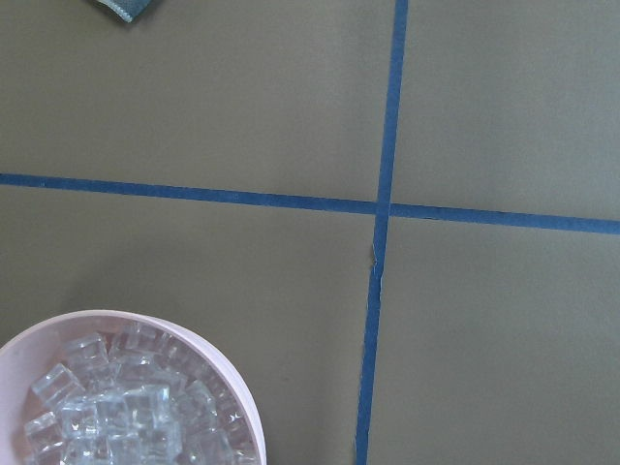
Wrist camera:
1. Tell me the distance from the viewpoint to the spot at pixel (293, 115). I need it in cm.
36.4
2. What depth would a depth sensor at the camera report for the spot at pixel (95, 270)? I need it in cm.
37.5
3. how far away is the spot at pixel (522, 404) from the camera in this shot
I need it in cm.
32.9
4. Find the depth of the spot at pixel (67, 378). I need it in cm.
32.2
